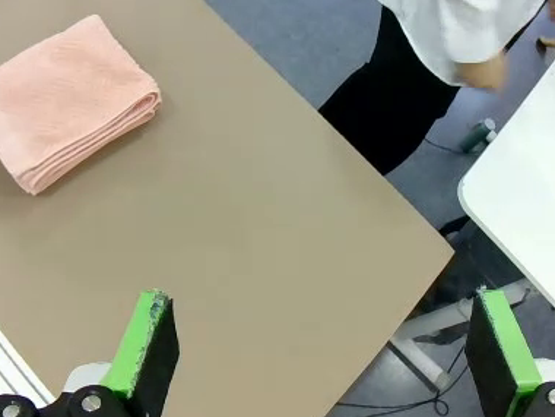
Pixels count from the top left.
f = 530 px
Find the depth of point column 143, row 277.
About 2.3 feet.

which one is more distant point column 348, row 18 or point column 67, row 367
My answer is point column 348, row 18.

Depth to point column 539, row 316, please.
It's roughly 6.2 feet from the lens.

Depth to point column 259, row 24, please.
I'd estimate 6.6 feet.

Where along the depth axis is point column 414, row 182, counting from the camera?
Point column 414, row 182 sits about 6.4 feet away.

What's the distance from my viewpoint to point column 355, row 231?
2.6 feet or so.

